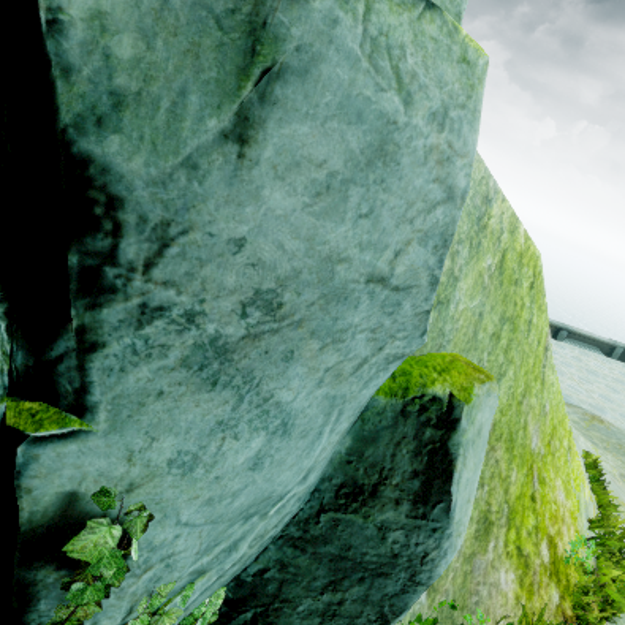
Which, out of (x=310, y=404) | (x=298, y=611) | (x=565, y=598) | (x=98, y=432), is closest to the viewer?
(x=98, y=432)

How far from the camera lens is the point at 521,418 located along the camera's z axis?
5.37 meters

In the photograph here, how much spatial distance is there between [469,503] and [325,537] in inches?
40.5

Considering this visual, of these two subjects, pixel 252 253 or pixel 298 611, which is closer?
pixel 252 253

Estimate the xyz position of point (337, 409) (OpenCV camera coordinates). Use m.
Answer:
(0.14, 0.53, 2.69)

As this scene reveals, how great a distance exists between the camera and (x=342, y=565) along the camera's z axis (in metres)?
3.18

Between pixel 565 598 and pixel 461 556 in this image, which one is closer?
pixel 461 556

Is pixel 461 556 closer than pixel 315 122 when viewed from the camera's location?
No

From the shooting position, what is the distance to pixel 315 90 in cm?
184

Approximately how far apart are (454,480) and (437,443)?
26cm

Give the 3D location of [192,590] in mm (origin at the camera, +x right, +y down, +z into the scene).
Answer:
(-657, 1533, 2674)

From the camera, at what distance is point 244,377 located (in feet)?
7.30

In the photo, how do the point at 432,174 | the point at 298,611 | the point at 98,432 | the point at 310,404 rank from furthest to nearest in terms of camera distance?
the point at 298,611
the point at 310,404
the point at 432,174
the point at 98,432

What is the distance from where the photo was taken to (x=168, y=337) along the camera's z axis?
201 cm

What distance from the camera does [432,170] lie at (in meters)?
2.20

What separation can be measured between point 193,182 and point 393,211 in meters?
0.84

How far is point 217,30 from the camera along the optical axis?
1.75 meters

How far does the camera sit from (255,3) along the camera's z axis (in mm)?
1744

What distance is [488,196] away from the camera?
16.7ft

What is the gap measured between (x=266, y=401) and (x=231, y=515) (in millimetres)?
727

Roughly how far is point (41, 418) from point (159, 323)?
582 mm

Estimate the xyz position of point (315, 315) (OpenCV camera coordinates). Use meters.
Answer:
(0.02, 0.02, 2.24)

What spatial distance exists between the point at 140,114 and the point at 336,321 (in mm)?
1110
